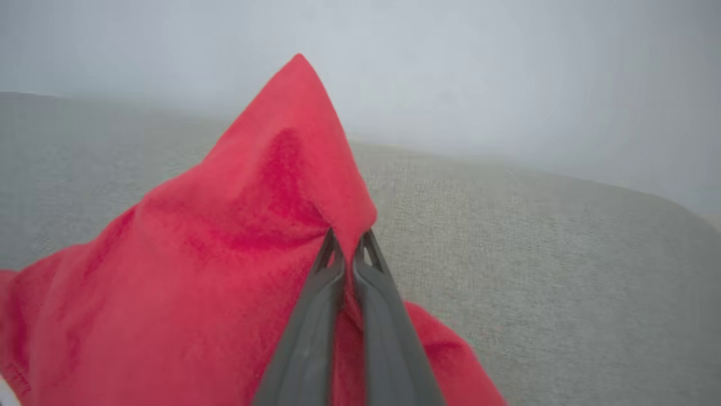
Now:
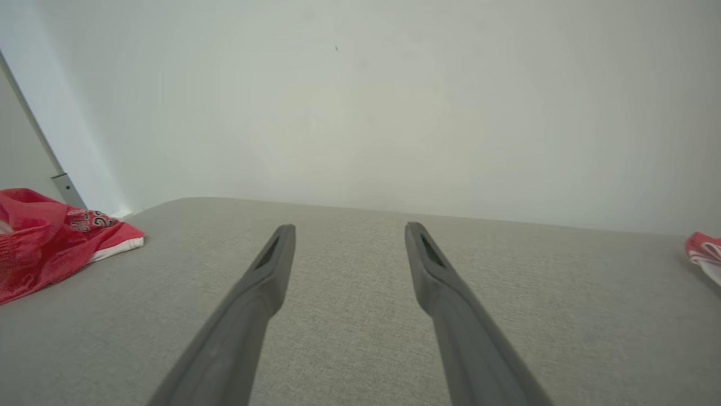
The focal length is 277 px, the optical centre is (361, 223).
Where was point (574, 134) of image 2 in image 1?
[503, 18]
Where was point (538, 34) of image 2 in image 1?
out of view
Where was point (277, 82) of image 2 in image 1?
out of view
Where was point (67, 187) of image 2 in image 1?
out of view
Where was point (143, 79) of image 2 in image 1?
out of view
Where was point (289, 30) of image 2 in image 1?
out of view
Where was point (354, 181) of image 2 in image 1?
[219, 74]
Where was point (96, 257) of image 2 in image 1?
out of view
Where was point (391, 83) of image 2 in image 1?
out of view
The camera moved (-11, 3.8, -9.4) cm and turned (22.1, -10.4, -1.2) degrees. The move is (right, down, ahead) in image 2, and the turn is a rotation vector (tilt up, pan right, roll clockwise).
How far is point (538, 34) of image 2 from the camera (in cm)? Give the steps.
Match in image 1: out of view, so can't triangulate
Depth by eye ≈ 37.3 cm
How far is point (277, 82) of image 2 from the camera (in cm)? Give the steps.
Match in image 1: out of view, so can't triangulate
Depth by eye ≈ 55.3 cm
